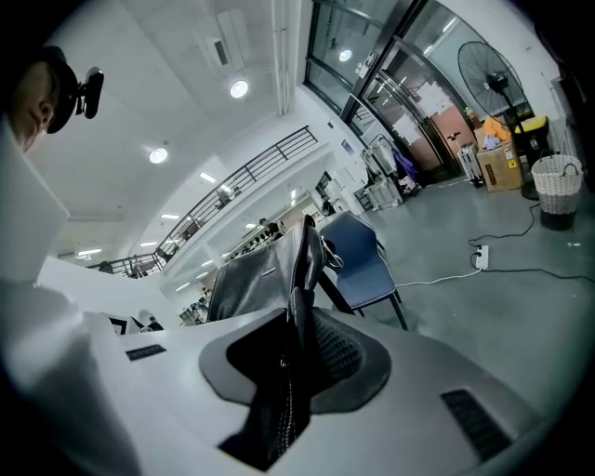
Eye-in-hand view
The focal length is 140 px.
What's the z-distance of the chair seen at (358, 260) from the camera? No need to be exact. -> About 1.0 metres
Is the camera closer to the surface at (328, 228) than to the surface at (184, 170)? (yes/no) -> Yes
Depth estimate for the surface at (188, 146), please. No need to be exact. -> About 3.7 metres
Let me know the depth of the surface at (384, 194). No need to be exact. -> About 2.9 metres
What's nearer the camera in this picture, the surface at (346, 284) or the surface at (378, 196)? -> The surface at (346, 284)
I'd like the distance from the camera to the surface at (226, 223). No need to be exact. -> About 4.2 metres
